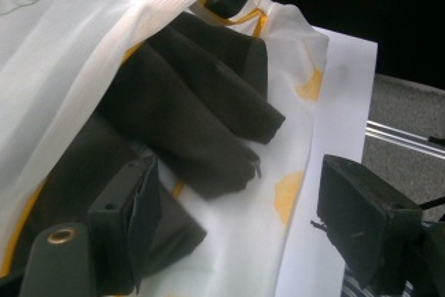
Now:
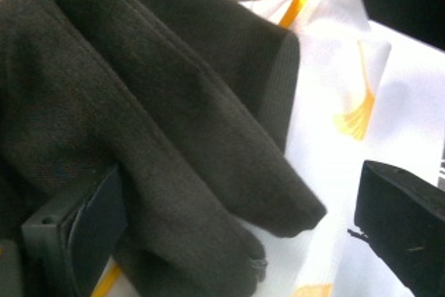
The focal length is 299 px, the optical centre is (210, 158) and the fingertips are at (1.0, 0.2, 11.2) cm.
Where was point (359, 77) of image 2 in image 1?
[307, 61]
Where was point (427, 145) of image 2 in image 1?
[360, 101]
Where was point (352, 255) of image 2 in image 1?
[314, 151]
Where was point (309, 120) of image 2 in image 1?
[279, 90]
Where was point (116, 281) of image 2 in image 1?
[179, 188]
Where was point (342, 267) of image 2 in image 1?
[309, 160]
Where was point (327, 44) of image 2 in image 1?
[285, 44]
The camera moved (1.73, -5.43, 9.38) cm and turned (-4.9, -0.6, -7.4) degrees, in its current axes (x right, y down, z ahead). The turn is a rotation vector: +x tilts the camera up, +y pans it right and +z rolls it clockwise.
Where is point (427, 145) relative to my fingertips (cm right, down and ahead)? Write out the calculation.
In image 1: (360, 101)
Lens distortion: small
Corrected for the turn = (360, 101) rotated by (4.9, 0.6, 7.4) degrees = (375, 94)
Disparity in x = 375 − 427 = -52 px
Pixels from centre = 375 − 210 = 165 px
Depth = (focal length × move right − pixels from centre × move ahead) / disparity = (299 × 1.73 − 165 × 9.38) / (-52) = (517.27 − 1547.7) / (-52) = -1030.43 / (-52) = 19.8 cm
Right of the camera ≈ 14.6 cm
Down from the camera ≈ -0.9 cm
From the fingertips = (right, down, depth) − fingertips = (14.6, -0.9, 19.8) − (1.0, 0.2, 11.2) = (13.6, -1.1, 8.6) cm
Would the fingertips close on that exact spot? no
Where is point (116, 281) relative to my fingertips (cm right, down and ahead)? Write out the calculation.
In image 1: (179, 188)
Lens distortion: small
Corrected for the turn = (179, 188) rotated by (4.9, 0.6, 7.4) degrees = (180, 158)
Disparity in y = 158 − 281 = -123 px
Pixels from centre = 158 − 158 = 0 px
Depth = (focal length × move down − pixels from centre × move ahead) / disparity = (299 × (-5.43) − 0 × 9.38) / (-123) = (-1623.57 − 0) / (-123) = -1623.57 / (-123) = 13.2 cm
Right of the camera = (x − centre x) × depth / focal length = (116 − 210) × 13.2 / 299 = -4.1 cm
Down from the camera = (y − centre y) × depth / focal length = (281 − 158) × 13.2 / 299 = 5.4 cm
From the fingertips = (right, down, depth) − fingertips = (-4.1, 5.4, 13.2) − (1.0, 0.2, 11.2) = (-5.1, 5.2, 2.0) cm
Would the fingertips close on that exact spot? no
